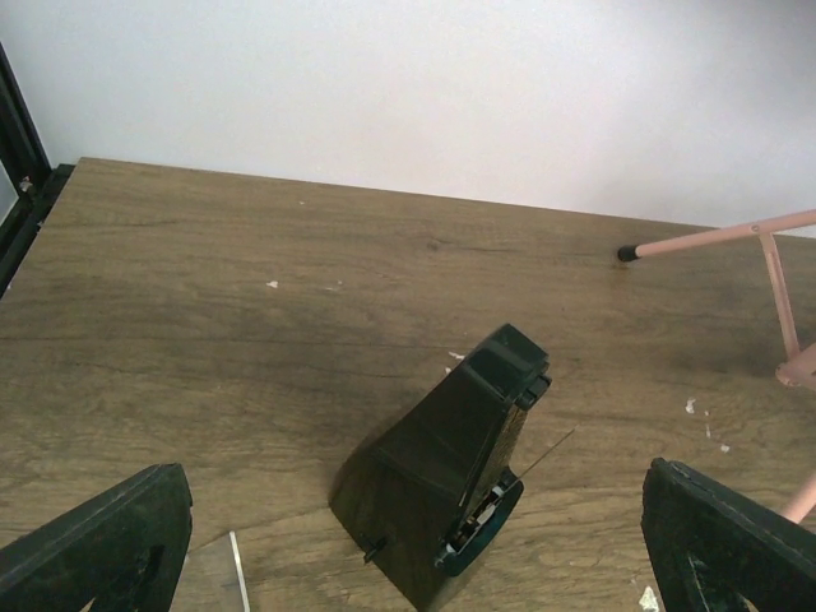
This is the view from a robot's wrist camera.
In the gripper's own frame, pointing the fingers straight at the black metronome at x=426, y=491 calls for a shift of 0.006 meters right and 0.122 meters down.
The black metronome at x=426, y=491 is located 0.173 meters from the end effector's fingertips.
